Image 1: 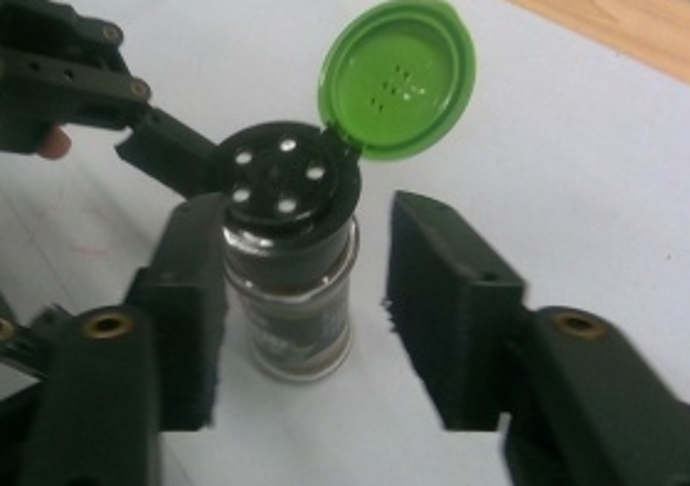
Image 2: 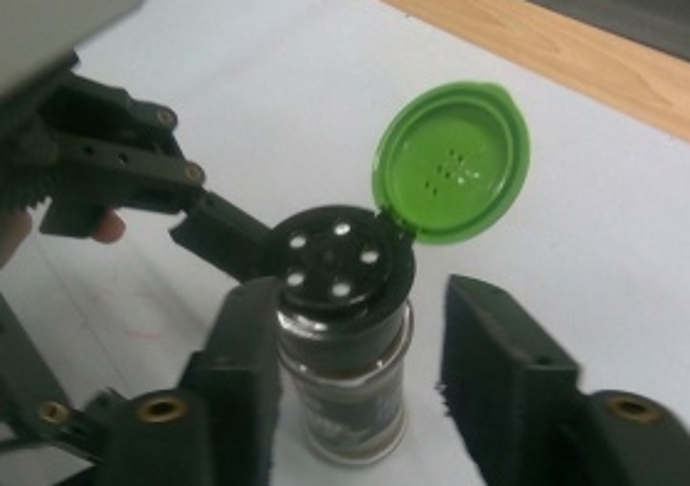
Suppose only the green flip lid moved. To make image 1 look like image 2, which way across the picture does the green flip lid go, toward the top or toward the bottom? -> toward the bottom
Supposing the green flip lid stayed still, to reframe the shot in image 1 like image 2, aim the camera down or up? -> up
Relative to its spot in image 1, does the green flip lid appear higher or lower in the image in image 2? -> lower
